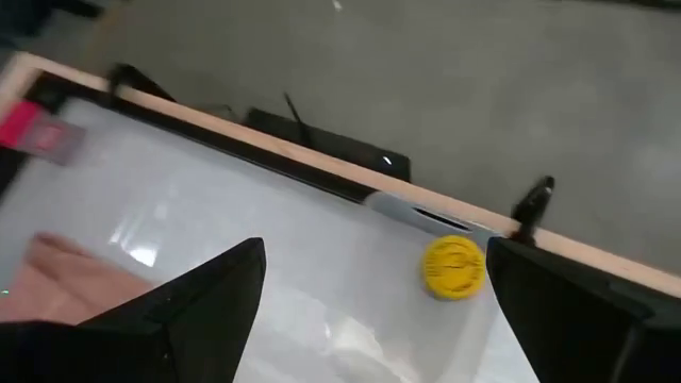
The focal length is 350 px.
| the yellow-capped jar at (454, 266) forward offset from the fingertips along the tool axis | 13.4 centimetres |
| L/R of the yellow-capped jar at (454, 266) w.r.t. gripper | right |
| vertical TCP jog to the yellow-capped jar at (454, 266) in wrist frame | 9.1 centimetres down |
